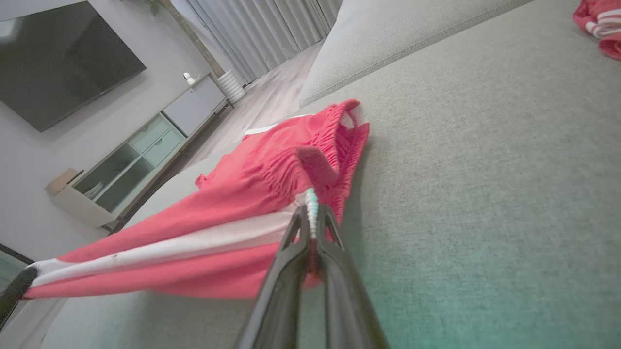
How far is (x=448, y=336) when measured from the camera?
0.110 meters

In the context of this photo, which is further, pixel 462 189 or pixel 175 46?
pixel 175 46

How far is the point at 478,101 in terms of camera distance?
0.188 metres

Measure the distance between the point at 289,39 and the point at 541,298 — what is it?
3936 millimetres

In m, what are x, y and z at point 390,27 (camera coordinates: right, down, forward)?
(0.182, -0.382, 0.540)

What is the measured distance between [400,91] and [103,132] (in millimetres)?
2616

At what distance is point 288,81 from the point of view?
2.461m

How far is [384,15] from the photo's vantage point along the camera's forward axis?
0.618 meters

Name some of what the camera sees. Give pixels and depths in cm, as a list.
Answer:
- gathered waistband (320, 165): 13.8 cm

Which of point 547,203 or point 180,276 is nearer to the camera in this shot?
point 547,203

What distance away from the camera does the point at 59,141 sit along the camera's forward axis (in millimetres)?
1738

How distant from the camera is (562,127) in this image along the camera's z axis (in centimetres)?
13.8

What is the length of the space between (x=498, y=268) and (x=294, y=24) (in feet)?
12.671

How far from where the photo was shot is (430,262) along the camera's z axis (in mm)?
133

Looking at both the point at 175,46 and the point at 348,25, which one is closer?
the point at 348,25

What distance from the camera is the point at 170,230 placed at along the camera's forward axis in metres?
0.157

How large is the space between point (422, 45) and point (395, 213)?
1.559 feet

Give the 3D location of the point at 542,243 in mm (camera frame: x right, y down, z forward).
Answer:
(111, 24, 110)
